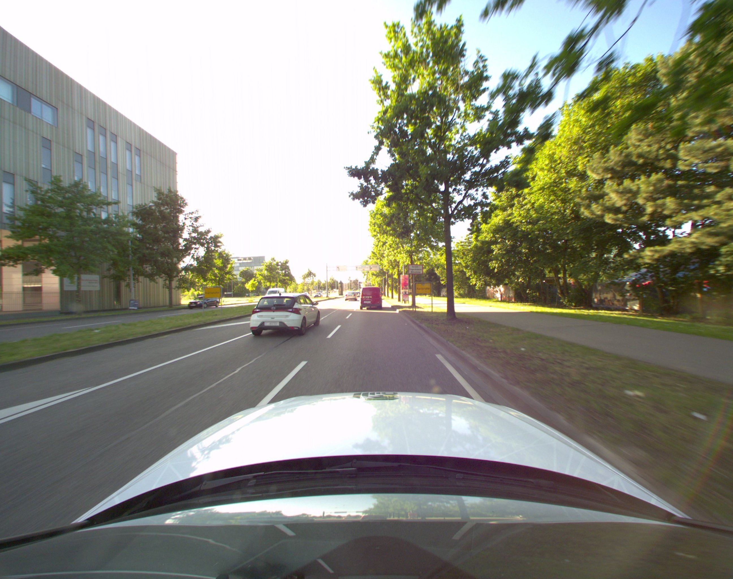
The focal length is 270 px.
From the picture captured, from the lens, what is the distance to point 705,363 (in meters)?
4.46

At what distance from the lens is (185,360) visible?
6002 mm

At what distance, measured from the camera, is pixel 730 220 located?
9.12 meters

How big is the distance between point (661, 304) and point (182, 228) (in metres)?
39.9

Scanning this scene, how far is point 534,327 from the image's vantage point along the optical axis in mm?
8764

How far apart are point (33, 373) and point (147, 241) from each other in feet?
93.8

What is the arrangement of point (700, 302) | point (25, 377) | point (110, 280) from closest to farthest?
point (25, 377), point (700, 302), point (110, 280)

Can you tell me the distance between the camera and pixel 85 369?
5415 millimetres

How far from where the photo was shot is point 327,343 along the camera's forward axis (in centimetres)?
786

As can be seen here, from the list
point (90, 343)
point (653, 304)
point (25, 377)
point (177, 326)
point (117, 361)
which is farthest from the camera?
point (653, 304)

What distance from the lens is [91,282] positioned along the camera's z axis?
2906 centimetres

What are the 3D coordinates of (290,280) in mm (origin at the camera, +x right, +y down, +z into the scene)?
(-20780, -1972, 70640)

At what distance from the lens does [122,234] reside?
22444 millimetres

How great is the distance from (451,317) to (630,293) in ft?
33.9

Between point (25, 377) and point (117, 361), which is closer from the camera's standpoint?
point (25, 377)

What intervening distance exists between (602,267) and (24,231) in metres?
36.5

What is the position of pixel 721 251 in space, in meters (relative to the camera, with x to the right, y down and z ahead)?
(12.88, -1.34, 10.10)

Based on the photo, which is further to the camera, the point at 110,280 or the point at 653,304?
the point at 110,280

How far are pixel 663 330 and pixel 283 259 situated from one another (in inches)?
2826

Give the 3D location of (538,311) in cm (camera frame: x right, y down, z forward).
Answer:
(789, 109, 1293)

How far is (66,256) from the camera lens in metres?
20.2

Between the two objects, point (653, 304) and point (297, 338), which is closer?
point (297, 338)

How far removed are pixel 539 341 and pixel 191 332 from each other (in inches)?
450
